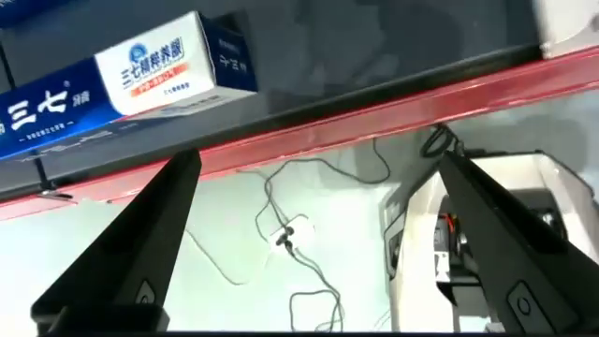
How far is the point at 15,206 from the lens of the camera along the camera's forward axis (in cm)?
30.1

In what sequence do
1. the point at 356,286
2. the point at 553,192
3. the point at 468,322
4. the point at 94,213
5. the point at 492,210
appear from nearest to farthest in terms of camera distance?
1. the point at 492,210
2. the point at 553,192
3. the point at 468,322
4. the point at 356,286
5. the point at 94,213

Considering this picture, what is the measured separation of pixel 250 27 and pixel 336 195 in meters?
0.96

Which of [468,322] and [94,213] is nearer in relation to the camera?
[468,322]

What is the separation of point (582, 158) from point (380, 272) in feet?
2.42

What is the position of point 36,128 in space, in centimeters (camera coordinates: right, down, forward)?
(-17.2, -3.1, 19.9)

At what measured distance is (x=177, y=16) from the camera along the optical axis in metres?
0.22

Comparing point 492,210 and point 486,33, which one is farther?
point 486,33

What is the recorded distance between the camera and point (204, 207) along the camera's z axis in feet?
4.17

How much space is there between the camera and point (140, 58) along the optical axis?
167mm

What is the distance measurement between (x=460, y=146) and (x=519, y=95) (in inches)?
35.50

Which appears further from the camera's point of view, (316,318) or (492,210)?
(316,318)

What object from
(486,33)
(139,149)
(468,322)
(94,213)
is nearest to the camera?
(486,33)

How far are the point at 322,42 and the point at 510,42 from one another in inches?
4.18

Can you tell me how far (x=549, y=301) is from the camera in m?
0.07

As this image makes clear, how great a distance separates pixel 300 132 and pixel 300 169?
0.94 metres

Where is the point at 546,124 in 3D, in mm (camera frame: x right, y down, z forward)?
(767, -163, 949)

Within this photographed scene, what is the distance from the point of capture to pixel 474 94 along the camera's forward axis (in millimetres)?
187

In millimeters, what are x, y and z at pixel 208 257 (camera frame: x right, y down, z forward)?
(-396, 354, 1322)

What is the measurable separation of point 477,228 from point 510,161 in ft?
2.85

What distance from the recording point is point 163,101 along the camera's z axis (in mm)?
171

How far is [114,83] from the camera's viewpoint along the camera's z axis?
175 mm

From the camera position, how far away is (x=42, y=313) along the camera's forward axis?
0.211 ft
